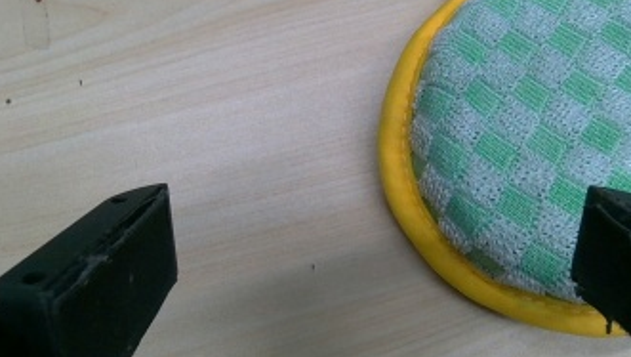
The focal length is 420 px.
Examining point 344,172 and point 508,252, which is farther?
point 344,172

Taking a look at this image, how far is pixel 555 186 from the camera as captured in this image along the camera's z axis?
112 mm

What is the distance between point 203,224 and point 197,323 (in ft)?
0.105

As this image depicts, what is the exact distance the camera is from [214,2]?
0.165 meters

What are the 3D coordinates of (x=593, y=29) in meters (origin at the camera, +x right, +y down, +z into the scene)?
(0.087, -0.047, 0.124)

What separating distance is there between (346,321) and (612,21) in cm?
12.7

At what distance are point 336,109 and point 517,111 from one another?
0.202 ft

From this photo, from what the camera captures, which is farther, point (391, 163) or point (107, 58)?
point (107, 58)

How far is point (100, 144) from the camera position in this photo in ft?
0.497

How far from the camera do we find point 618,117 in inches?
4.58

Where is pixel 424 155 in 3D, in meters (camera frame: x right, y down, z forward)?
(0.033, -0.007, 0.122)

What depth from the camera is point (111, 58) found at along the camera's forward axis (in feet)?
0.525

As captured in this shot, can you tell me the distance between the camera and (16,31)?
0.540 ft

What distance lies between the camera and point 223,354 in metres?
0.132

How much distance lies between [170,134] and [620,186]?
0.144 metres

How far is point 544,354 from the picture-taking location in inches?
5.02

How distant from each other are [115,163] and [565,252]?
0.147m

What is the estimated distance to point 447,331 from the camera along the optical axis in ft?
0.428

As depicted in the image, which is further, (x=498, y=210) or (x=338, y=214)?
(x=338, y=214)

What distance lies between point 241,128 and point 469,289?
0.094 metres

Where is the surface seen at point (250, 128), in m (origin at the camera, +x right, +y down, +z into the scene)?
(-0.023, -0.018, 0.151)
